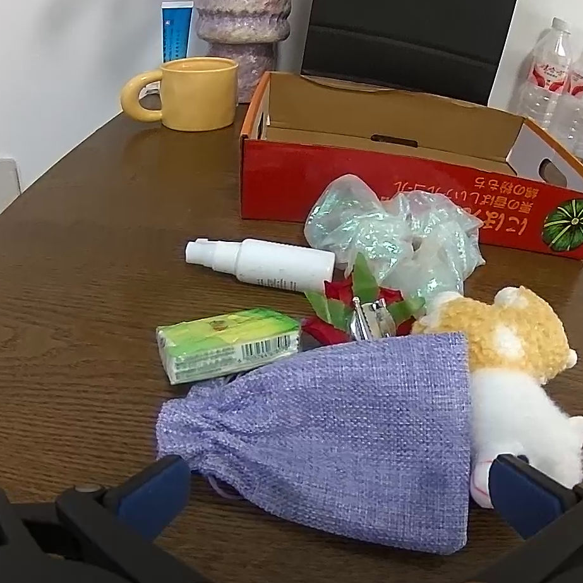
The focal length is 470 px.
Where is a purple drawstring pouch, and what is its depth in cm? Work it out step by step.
Pixel: (349, 438)
Opposite edges: (313, 350), (313, 527)
Apparent span = 527 - 350 = 177 px
Real span ≈ 7.5 cm
Depth = focal length · real span / apparent span = 470 · 7.5 / 177 = 19.9 cm
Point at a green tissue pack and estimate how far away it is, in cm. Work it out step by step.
Pixel: (237, 342)
Opposite edges: (161, 357), (299, 329)
Apparent span = √((299 - 161)² + (357 - 329)²) = 141 px
Real span ≈ 6.8 cm
Depth = focal length · real span / apparent span = 470 · 6.8 / 141 = 22.7 cm
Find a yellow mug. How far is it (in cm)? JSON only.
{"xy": [198, 88], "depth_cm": 46.4}
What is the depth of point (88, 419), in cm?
21.3
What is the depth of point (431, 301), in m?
0.238
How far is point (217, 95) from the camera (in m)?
0.481
